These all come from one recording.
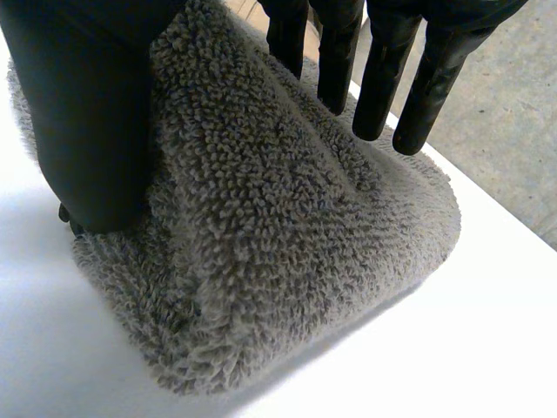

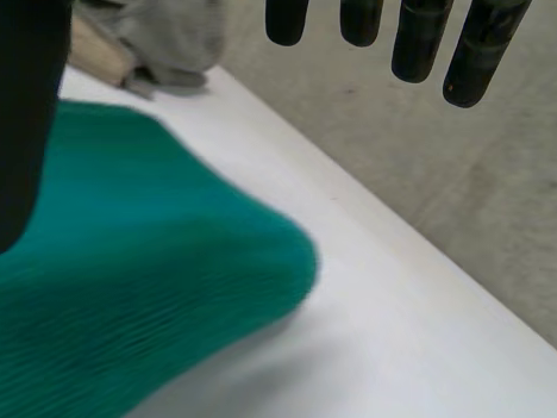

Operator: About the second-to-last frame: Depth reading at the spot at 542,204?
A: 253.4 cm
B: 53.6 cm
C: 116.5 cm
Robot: B: 53.6 cm
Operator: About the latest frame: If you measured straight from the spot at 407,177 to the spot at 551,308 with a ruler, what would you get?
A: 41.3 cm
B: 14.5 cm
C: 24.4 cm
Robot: C: 24.4 cm
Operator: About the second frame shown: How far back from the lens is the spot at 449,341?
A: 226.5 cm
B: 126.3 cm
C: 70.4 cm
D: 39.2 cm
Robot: D: 39.2 cm
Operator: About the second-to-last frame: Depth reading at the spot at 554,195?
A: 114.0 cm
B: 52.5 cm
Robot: B: 52.5 cm
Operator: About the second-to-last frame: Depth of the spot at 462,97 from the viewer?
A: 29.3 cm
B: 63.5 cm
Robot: B: 63.5 cm
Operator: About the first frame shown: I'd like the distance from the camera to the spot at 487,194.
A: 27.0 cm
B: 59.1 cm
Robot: B: 59.1 cm
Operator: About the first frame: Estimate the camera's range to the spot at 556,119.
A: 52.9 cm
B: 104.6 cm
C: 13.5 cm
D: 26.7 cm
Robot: A: 52.9 cm
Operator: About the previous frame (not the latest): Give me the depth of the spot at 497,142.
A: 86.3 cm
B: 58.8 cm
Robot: B: 58.8 cm
